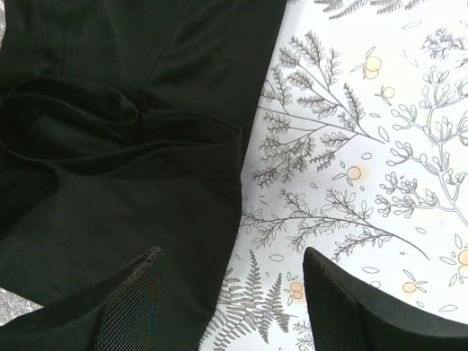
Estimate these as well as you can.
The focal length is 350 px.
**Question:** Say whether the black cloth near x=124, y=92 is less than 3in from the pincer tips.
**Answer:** no

